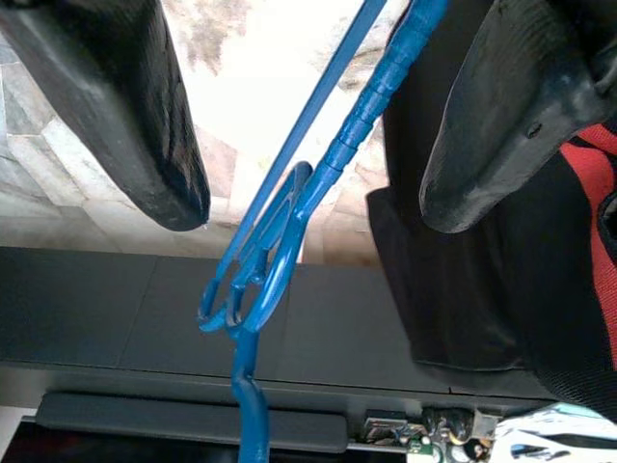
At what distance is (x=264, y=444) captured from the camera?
0.330ft

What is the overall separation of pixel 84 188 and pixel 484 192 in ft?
4.23

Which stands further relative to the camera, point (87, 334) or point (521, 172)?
point (87, 334)

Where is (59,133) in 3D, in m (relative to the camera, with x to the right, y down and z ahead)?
(-0.646, -0.265, 0.992)

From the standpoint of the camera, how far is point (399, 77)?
3.36 inches

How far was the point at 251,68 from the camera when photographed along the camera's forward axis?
818 millimetres

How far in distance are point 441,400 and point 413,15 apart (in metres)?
0.87

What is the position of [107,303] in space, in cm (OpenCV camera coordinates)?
(-49.6, 16.8, 94.5)

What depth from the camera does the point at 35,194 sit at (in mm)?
1184

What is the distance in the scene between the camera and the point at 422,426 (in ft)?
2.92

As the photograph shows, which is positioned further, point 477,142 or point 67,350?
point 67,350

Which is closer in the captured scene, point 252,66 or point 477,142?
point 477,142

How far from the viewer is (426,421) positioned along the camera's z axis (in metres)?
0.86

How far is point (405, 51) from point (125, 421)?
1.05m

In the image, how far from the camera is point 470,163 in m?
0.07

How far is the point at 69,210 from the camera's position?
48.45 inches

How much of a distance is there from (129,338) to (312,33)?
778 mm

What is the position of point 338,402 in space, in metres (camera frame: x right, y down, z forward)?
(0.070, 0.374, 0.853)

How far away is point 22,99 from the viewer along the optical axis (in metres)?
0.92

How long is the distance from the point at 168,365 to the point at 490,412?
0.71 metres
